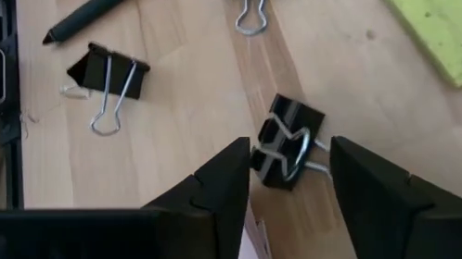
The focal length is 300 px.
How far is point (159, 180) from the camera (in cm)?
14.2
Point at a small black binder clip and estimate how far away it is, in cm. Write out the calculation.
Pixel: (290, 128)
Opposite edges: (279, 188), (312, 108)
Span in pixels = √((312 - 279)² + (188 - 108)²) = 87 px
True span ≈ 3.3 cm
Depth = focal length × true span / span in pixels = 300 × 3.3 / 87 = 11.4 cm
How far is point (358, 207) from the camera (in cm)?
8.1
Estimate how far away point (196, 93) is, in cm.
14.2
